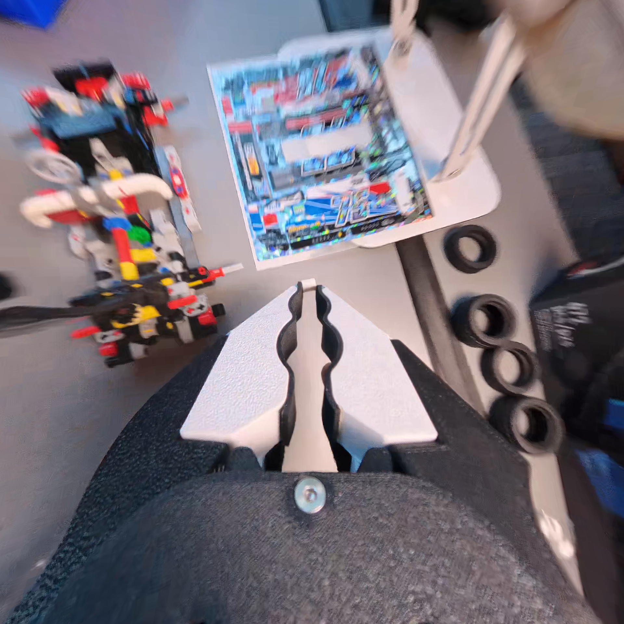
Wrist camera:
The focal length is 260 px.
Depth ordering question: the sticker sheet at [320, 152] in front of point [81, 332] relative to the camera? Nope.
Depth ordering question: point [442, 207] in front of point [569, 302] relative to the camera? Nope.
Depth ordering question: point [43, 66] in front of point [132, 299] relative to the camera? Nope.
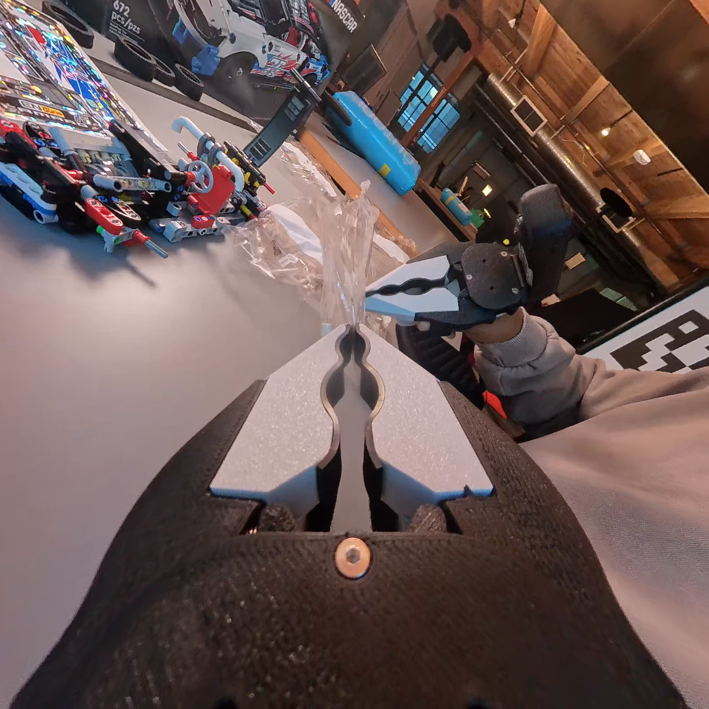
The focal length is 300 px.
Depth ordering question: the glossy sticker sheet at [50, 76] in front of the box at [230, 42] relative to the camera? Yep.
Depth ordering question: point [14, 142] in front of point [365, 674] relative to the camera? Nope.
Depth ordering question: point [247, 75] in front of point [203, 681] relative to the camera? Nope.
